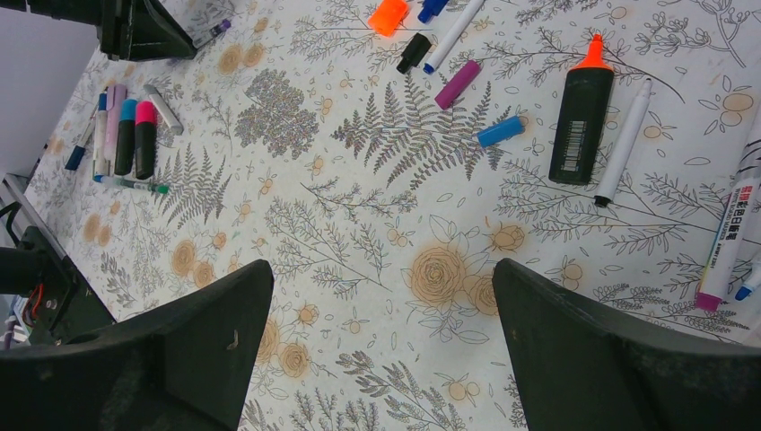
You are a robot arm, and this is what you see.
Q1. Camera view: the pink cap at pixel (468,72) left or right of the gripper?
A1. Right

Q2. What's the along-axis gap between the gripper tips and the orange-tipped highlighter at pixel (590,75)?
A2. 5.6 inches

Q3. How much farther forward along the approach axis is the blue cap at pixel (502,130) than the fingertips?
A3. 5.5 inches

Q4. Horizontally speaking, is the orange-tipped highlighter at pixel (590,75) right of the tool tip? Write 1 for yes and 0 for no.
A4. 1

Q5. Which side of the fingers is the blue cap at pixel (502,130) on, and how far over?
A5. 3.3 inches right

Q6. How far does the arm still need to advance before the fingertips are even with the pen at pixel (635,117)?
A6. 4.6 inches

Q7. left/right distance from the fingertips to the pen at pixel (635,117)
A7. 6.1 inches right

